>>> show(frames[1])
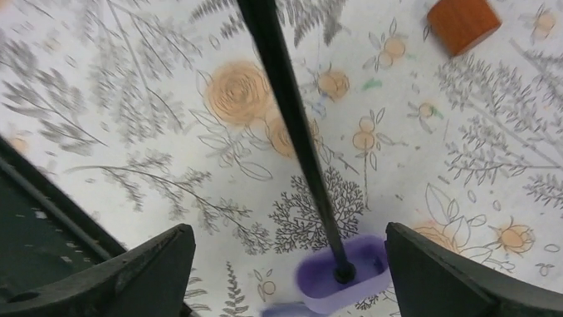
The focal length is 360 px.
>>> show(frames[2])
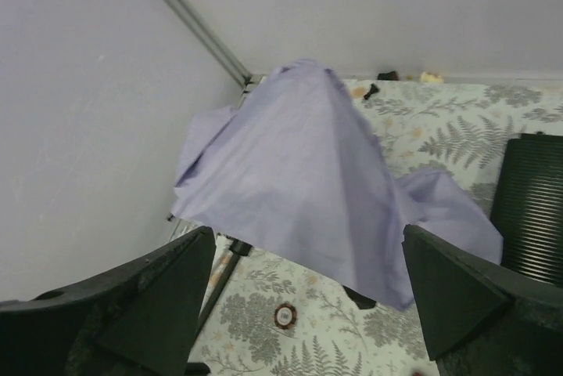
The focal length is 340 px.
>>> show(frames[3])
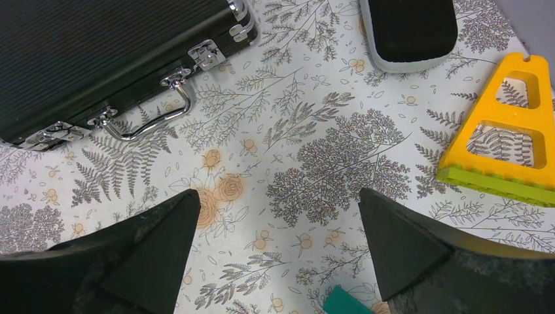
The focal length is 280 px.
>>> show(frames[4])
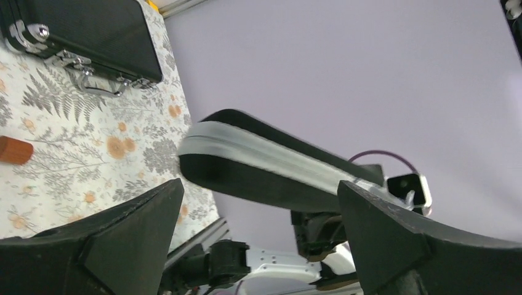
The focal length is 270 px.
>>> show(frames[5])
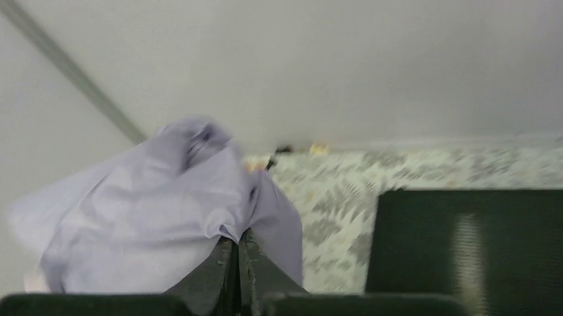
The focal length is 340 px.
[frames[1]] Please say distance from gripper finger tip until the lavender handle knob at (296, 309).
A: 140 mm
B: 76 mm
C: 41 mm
B
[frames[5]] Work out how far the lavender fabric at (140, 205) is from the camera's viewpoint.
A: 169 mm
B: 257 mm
A
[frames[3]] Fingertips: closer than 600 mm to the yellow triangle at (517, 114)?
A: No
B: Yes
B
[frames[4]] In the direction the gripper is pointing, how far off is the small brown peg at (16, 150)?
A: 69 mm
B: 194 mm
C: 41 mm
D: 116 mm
D
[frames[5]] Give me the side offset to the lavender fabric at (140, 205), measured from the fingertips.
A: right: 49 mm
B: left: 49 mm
B
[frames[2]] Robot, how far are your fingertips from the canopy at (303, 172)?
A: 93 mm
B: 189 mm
A
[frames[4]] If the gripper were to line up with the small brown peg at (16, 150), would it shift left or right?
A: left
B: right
A
